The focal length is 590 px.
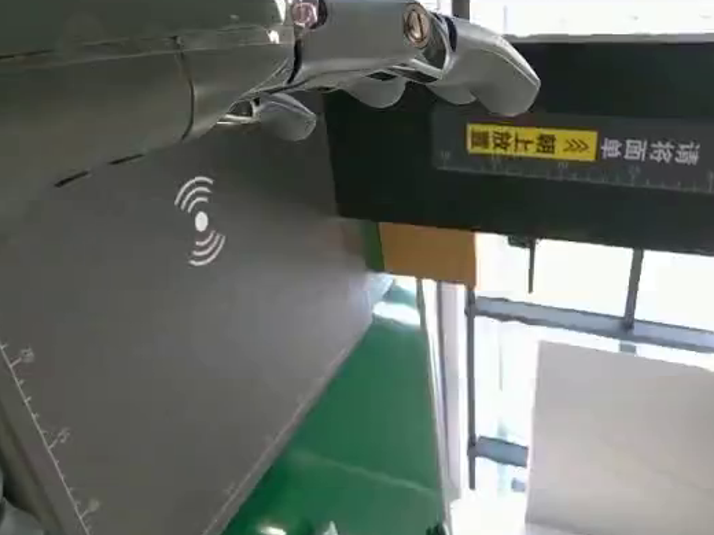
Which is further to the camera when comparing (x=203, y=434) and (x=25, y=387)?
(x=203, y=434)

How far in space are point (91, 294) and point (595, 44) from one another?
334 mm

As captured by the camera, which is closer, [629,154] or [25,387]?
[25,387]

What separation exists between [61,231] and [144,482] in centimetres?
15.9

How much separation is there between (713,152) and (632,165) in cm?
5.0

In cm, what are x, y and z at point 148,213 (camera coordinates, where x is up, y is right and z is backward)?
(3.0, -11.4, -33.0)

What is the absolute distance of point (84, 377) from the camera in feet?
0.993

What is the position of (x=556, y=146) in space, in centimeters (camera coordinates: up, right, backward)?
(8.6, 14.2, -40.7)

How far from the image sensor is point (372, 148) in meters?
0.475

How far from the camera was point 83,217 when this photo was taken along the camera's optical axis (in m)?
0.290

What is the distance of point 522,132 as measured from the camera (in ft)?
1.357

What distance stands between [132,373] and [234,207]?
127 mm

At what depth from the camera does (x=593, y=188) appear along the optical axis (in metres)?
0.409

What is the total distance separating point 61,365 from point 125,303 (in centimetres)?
4.7

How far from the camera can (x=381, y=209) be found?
497mm

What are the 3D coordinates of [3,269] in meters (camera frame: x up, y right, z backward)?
(-0.001, -0.149, -0.256)

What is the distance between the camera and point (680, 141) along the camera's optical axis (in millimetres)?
370

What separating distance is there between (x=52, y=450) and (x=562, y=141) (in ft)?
1.173

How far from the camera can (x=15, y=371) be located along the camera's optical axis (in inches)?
10.50

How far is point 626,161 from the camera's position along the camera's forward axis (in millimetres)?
390
